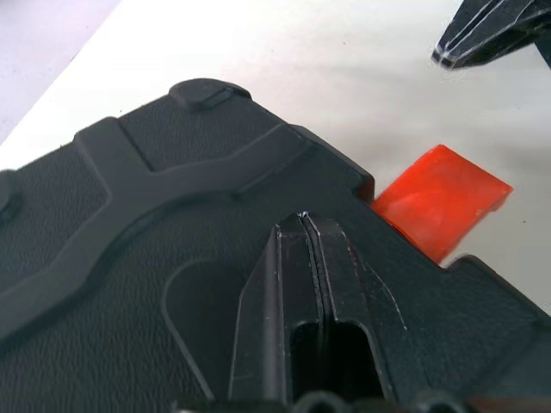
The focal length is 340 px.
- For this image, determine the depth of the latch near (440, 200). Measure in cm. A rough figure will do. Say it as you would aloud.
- eleven centimetres
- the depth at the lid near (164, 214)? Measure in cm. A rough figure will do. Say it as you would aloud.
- eleven centimetres
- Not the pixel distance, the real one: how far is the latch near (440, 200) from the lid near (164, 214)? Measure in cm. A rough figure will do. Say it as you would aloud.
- nine centimetres
